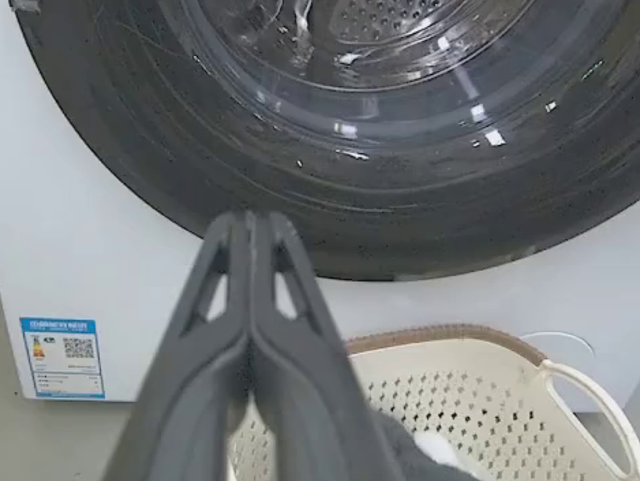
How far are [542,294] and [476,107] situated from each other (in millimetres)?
193

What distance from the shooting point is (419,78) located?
52.5 centimetres

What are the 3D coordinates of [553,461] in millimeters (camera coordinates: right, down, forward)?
(198, 189, 602)

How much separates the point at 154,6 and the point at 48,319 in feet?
1.04

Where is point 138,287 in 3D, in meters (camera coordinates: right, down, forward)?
(-0.162, 0.043, 0.586)

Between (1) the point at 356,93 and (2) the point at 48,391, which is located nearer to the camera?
(1) the point at 356,93

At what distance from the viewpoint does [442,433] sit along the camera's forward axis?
2.183ft

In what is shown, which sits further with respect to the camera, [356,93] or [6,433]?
[6,433]

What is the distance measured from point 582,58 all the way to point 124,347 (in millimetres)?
463

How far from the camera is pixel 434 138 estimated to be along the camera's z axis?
528 mm

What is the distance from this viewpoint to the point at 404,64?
0.52 metres

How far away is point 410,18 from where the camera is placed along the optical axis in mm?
502

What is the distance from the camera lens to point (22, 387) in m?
0.72

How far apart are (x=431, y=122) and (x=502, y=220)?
0.09 m

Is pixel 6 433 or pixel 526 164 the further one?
pixel 6 433

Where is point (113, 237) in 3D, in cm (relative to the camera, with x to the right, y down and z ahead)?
(-17.3, -0.2, 55.0)

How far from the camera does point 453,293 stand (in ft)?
2.01

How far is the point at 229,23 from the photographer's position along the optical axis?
481 millimetres

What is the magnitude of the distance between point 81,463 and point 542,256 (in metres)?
0.48

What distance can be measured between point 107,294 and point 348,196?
0.781 feet

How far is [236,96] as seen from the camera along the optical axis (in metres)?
0.50
